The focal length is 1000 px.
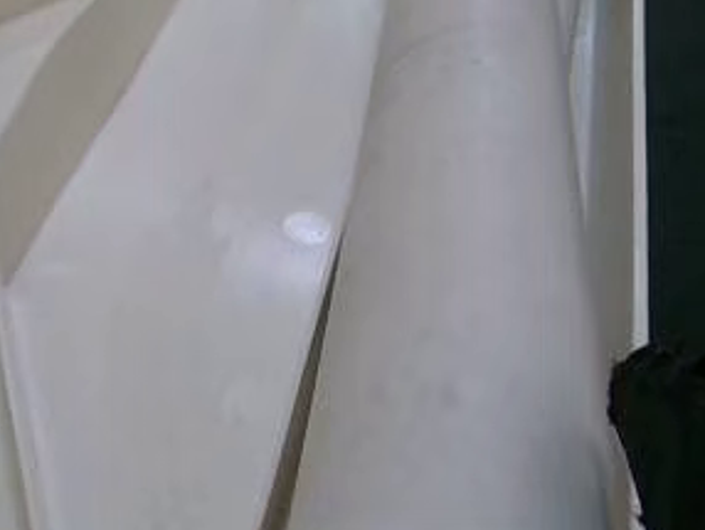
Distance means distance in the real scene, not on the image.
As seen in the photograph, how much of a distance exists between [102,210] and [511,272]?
0.110 meters

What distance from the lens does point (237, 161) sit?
8.90 inches

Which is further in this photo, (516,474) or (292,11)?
(292,11)

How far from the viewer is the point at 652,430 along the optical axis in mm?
97

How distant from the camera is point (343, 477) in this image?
0.349ft

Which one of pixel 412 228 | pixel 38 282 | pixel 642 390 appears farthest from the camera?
pixel 38 282

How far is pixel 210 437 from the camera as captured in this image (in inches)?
6.59

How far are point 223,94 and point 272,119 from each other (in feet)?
0.050

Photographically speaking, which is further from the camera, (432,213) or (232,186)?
(232,186)

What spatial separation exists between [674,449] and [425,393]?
0.092 feet

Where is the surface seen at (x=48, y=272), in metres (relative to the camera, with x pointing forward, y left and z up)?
(0.194, 0.061, -0.002)

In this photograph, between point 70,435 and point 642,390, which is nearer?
point 642,390

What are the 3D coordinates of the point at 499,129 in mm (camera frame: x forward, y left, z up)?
(148, -21, 19)

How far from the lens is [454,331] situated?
119mm

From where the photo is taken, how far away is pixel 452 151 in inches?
5.76

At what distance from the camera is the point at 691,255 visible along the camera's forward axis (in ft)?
0.711

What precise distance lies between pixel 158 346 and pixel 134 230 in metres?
0.034

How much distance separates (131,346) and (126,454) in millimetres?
26

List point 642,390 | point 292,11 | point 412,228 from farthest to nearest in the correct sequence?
1. point 292,11
2. point 412,228
3. point 642,390

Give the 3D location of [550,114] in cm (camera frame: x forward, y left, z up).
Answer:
(15.6, -2.9, 2.3)

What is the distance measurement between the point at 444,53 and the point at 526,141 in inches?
0.99

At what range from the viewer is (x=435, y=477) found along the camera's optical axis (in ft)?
0.334

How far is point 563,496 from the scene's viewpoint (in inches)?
4.01
